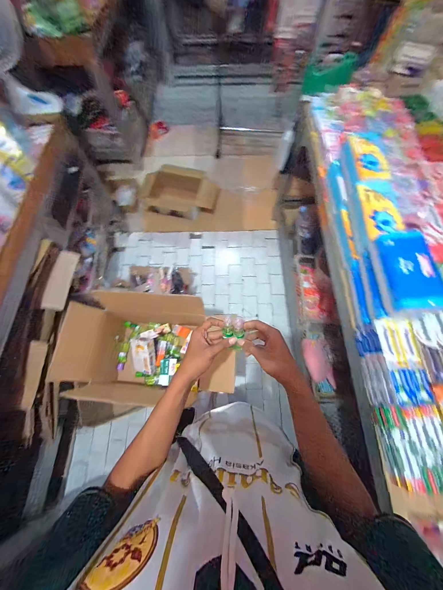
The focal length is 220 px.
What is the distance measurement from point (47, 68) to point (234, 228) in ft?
4.869

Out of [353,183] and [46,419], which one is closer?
[353,183]

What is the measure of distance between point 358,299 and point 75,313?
1.025 m

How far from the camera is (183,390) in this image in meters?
0.423

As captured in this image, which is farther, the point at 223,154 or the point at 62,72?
the point at 223,154

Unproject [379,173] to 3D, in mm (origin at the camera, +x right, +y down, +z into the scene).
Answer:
(436, -334, 616)

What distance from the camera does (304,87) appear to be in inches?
43.40

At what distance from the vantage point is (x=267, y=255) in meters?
1.625

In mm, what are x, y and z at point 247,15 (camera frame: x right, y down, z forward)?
(156, -1684, 1346)

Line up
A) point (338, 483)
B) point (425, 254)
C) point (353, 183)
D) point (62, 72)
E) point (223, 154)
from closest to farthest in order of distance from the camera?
point (338, 483), point (425, 254), point (353, 183), point (62, 72), point (223, 154)

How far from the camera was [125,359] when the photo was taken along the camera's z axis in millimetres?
946

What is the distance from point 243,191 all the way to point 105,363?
1580mm

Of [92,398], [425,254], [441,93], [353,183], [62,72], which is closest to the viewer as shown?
[425,254]

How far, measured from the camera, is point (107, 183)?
1645 mm

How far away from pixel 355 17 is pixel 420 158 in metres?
1.000

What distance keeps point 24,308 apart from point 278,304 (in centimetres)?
130.2

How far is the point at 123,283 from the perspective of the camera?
4.303 ft

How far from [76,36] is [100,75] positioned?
186mm

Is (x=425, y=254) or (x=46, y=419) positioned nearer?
(x=425, y=254)

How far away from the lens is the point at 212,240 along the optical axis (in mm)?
1677

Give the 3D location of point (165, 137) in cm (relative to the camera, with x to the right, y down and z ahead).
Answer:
(-53.3, -149.8, 212.7)

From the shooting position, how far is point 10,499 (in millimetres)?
824

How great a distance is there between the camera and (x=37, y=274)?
0.888 metres
